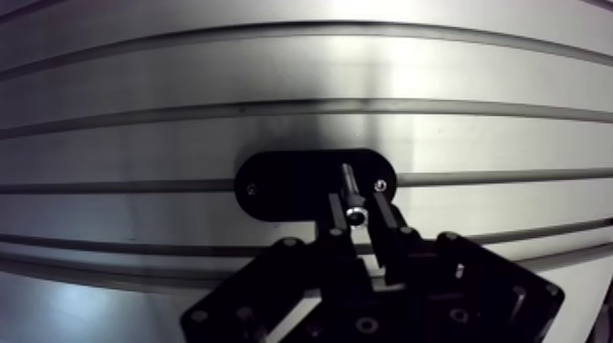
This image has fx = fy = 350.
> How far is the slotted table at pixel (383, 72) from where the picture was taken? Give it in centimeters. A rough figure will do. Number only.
21
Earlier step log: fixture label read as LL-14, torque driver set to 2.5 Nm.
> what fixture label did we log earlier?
LL-14
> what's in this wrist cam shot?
A black gripper is holding a small metal bolt-like part over a dark rounded plate on a grooved silver surface.
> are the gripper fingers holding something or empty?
They're holding a small shiny metal part.
